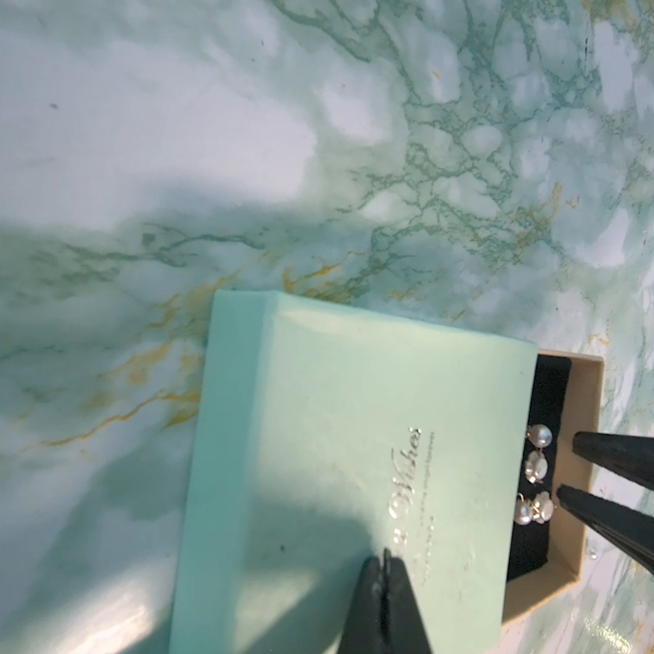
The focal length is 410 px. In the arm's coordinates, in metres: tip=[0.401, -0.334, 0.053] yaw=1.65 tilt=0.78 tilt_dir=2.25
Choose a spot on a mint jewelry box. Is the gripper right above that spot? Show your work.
Mint jewelry box: at (362, 425)
Where the gripper would land: (291, 526)
Error right in the image ≈ -0.001 m
Error up in the image ≈ 0.034 m
Image right, in the arm's axes = (cos(yaw), sin(yaw)) = (cos(1.65), sin(1.65)) = (-0.079, 0.997)
Image up, in the arm's axes = (-sin(yaw), cos(yaw)) = (-0.997, -0.079)
Move = error right × image right + error up × image up = -0.001 × (-0.079, 0.997) + 0.034 × (-0.997, -0.079) = (-0.034, -0.004) m
Goal = tip + move = (0.401, -0.334) + (-0.034, -0.004) = (0.367, -0.338) m
Length of the move = √((-0.034)² + (-0.004)²) = 0.034 m
Lined up (within 0.02 m)? 0.034 ≥ 0.02, so no
